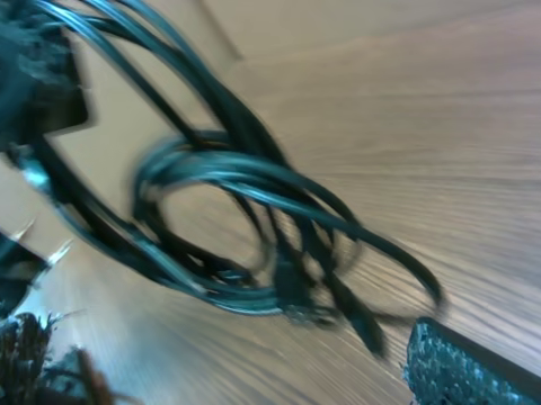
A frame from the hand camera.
<question>Does the gap between the lens and the point at <472, 315> exceed 140 millimeters?
Options: No | Yes</question>
<answer>Yes</answer>
<question>Can you tell if the point at <458, 386> is closer to the camera than the point at <388, 99>?
Options: No | Yes</question>
<answer>Yes</answer>
<question>i need the depth for the point at <513, 33>
Options: 331 millimeters | 1023 millimeters | 483 millimeters | 703 millimeters</question>
<answer>483 millimeters</answer>
<question>In this picture, how far from the camera is the point at <70, 264>?
Options: 814 millimeters | 451 millimeters | 1470 millimeters</question>
<answer>814 millimeters</answer>
<question>Of the point at <328, 127> and the point at <271, 32>, which has the smaller depth?
Options: the point at <271, 32> | the point at <328, 127></question>
<answer>the point at <328, 127></answer>
<question>The point at <328, 127> is how far from the point at <388, 99>?
Options: 92 millimeters | 59 millimeters</question>
<answer>92 millimeters</answer>
